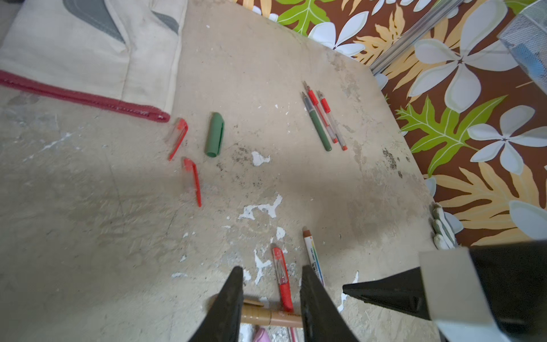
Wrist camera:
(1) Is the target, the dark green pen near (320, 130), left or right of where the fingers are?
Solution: Right.
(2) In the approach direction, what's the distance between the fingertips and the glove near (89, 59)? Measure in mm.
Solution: Approximately 155 millimetres.
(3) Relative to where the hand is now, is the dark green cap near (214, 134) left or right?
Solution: Left.
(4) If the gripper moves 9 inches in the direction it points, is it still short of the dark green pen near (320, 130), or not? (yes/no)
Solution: Yes.
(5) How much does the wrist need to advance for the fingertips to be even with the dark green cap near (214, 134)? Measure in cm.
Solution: Approximately 16.4 centimetres.
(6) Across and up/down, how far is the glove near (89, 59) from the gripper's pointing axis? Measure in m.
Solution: Left 0.183 metres, up 0.093 metres.
